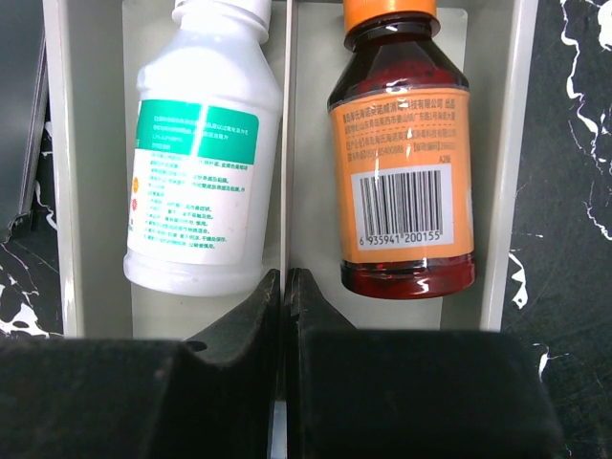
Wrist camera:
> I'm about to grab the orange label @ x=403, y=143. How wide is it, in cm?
5.0 centimetres
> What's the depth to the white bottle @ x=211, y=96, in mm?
132 millimetres
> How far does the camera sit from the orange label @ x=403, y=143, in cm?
13.2 centimetres
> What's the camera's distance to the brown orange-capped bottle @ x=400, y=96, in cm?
13.0 centimetres
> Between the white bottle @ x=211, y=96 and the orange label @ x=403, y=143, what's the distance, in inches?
2.7 inches
